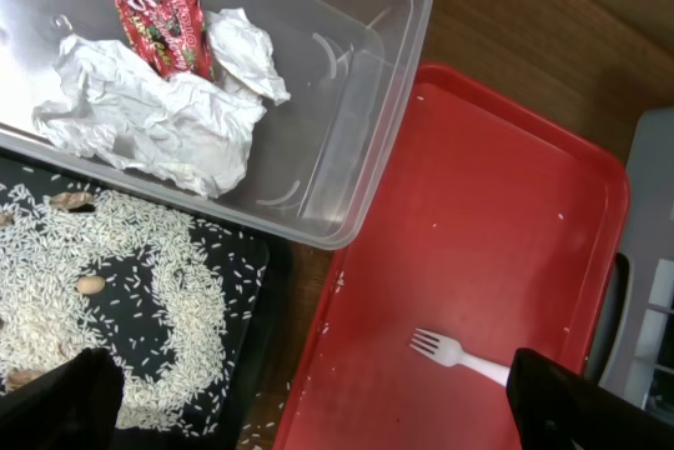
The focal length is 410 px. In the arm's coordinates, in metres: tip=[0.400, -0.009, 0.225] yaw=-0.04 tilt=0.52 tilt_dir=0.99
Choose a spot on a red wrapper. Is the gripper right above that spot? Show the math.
Red wrapper: pixel (162, 23)
Spot straight below the gripper: (229, 264)
Offset right in the picture: about -0.049 m
Offset up in the picture: about 0.166 m
Picture right, in the arm's axes = (cos(yaw), sin(yaw)) = (cos(-0.04), sin(-0.04)) = (0.999, -0.040)
Picture up, in the arm's axes = (-sin(yaw), cos(yaw)) = (0.040, 0.999)
Move = offset right * picture right + offset up * picture up = -0.049 * (0.999, -0.040) + 0.166 * (0.040, 0.999) = (-0.042, 0.168) m
Target = tip + move = (0.400, -0.009) + (-0.042, 0.168) = (0.358, 0.159) m
Distance to move = sqrt((-0.042)^2 + 0.168^2) = 0.173 m
Lined up (within 0.02 m)? 0.173 >= 0.02, so no
